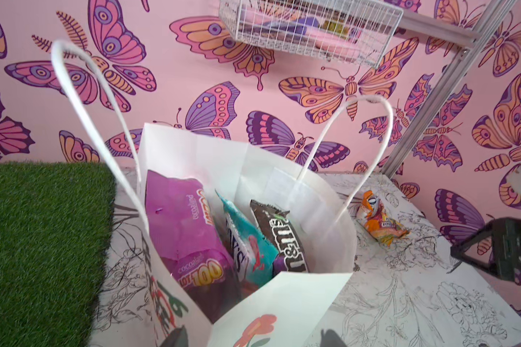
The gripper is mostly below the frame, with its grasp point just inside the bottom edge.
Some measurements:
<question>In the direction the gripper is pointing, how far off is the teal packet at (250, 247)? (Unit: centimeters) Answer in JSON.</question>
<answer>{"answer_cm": 13.6}</answer>
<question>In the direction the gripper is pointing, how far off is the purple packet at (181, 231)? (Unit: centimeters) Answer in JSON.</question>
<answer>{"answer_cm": 13.1}</answer>
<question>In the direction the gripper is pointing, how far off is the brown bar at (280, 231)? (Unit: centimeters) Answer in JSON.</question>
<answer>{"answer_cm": 15.6}</answer>
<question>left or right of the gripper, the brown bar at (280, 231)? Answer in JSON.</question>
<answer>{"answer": "right"}</answer>
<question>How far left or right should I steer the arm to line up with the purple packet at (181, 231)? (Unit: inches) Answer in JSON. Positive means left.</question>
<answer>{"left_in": 2.7}</answer>
